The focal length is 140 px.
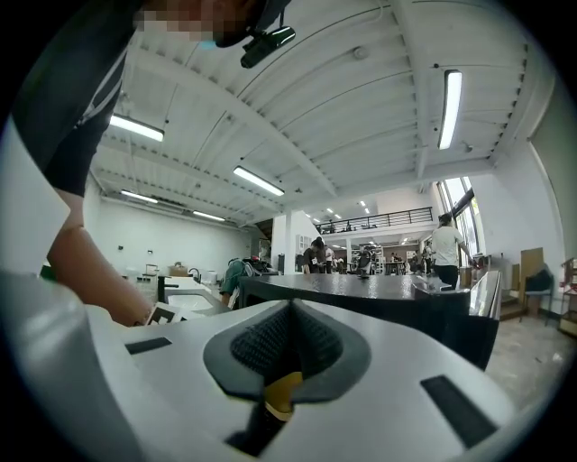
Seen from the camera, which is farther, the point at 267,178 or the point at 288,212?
the point at 288,212

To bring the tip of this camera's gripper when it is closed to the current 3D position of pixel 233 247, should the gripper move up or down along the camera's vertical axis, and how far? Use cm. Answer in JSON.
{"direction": "down", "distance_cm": 67.8}

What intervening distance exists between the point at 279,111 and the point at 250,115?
0.421 meters

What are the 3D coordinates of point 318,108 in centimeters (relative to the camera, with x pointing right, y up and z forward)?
(38.1, 168.4, 149.8)

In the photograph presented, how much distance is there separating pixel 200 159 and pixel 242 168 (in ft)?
3.633

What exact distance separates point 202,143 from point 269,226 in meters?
3.513

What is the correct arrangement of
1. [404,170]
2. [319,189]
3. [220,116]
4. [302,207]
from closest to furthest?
[220,116]
[404,170]
[319,189]
[302,207]

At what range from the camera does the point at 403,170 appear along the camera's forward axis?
8.112 feet

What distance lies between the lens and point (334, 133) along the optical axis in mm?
1884

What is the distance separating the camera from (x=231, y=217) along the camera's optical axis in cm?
510.8

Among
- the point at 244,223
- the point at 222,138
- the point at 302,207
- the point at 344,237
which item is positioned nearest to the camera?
the point at 222,138

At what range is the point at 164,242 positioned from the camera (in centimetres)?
409.1

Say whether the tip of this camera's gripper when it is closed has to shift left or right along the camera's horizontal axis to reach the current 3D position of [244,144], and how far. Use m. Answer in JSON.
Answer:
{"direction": "left", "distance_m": 0.839}

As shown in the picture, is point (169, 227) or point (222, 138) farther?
point (169, 227)

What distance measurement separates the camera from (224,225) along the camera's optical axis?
5251 mm

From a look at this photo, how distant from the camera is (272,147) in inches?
89.55

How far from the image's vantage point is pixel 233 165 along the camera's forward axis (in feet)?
8.989

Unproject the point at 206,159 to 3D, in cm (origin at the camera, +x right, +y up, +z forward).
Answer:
(-183.4, 153.6, 246.8)

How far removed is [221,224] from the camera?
5219 mm

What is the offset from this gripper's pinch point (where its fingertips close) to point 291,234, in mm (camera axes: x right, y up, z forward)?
(26, -68, 4339)

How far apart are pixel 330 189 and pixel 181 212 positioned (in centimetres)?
545.3

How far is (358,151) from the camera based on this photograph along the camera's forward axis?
7.207 ft

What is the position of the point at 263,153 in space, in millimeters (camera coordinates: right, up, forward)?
(-534, 1496, 2431)

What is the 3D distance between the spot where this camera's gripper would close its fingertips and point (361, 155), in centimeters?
299.8

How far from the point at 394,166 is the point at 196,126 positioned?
3914 mm

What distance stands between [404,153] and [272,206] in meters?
3.779
